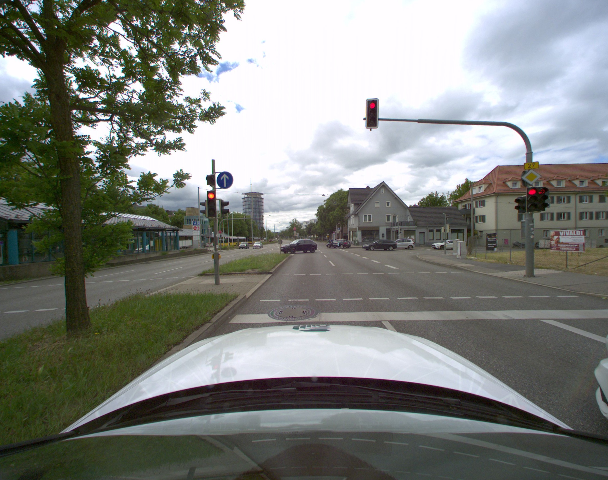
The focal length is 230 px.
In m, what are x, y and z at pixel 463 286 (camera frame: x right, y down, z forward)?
(4.85, 1.47, 7.10)

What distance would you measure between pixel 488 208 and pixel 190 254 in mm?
49719

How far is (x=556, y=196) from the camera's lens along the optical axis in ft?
129

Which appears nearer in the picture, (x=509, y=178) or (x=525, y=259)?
(x=525, y=259)

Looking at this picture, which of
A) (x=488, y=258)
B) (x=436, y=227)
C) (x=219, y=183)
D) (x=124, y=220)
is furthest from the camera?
(x=436, y=227)

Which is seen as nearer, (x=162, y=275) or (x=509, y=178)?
(x=162, y=275)

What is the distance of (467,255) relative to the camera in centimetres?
1696

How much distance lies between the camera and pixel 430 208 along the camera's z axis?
139ft

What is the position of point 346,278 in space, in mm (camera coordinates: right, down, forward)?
(1487, 1504, 8782)

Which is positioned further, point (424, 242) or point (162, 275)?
point (424, 242)

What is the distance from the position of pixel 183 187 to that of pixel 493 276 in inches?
430

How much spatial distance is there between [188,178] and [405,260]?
1495 cm

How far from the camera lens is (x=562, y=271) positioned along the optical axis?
28.2 feet

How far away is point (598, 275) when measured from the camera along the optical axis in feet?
25.0

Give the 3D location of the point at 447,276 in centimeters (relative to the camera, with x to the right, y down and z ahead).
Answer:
(550, 148, 900)

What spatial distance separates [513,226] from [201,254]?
5113 centimetres

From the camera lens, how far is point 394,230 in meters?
42.2

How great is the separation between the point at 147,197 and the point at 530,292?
927 centimetres

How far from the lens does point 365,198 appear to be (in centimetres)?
4673

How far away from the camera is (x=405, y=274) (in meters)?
9.50

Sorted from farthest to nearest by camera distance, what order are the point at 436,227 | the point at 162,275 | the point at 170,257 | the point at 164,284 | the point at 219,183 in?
the point at 436,227 → the point at 170,257 → the point at 162,275 → the point at 164,284 → the point at 219,183

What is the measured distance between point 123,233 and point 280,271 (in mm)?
7810

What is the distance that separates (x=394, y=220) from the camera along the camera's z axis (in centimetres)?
4403
